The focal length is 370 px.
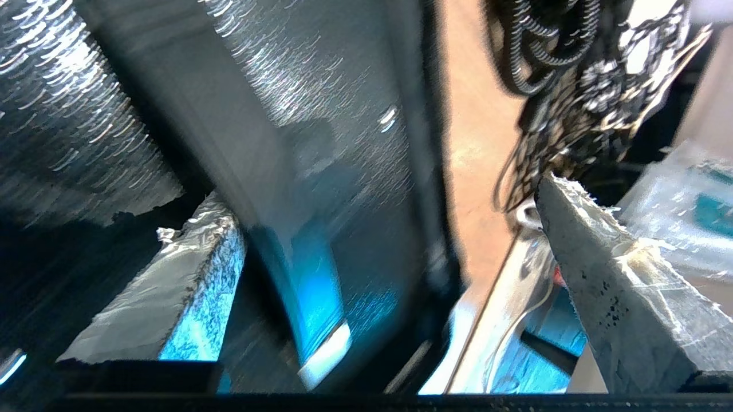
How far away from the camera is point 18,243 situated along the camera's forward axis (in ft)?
0.639

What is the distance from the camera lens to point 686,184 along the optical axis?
1.656 feet

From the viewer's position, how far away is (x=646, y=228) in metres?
0.506

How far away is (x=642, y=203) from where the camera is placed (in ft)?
1.693
